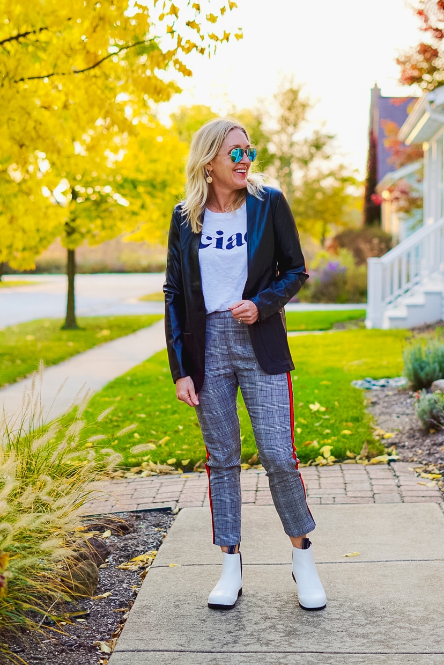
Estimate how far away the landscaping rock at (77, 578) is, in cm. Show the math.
Edges: (84, 560), (84, 597)
Actual size ≈ 16.1 cm
Size in pixels = 597 - 560 = 37 px
Focal length ≈ 720 px
Depth = focal length · actual size / size in pixels = 720 · 16.1 / 37 = 313.3 cm
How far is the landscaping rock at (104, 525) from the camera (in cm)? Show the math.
Edges: (81, 521), (133, 526)
Actual size ≈ 28.5 cm
Size in pixels = √((133 - 81)² + (526 - 521)²) = 52 px
Depth = focal length · actual size / size in pixels = 720 · 28.5 / 52 = 394.6 cm
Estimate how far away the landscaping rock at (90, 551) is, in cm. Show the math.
Edges: (77, 543), (107, 557)
Actual size ≈ 15.4 cm
Size in pixels = √((107 - 77)² + (557 - 543)²) = 33 px
Depth = focal length · actual size / size in pixels = 720 · 15.4 / 33 = 336.0 cm
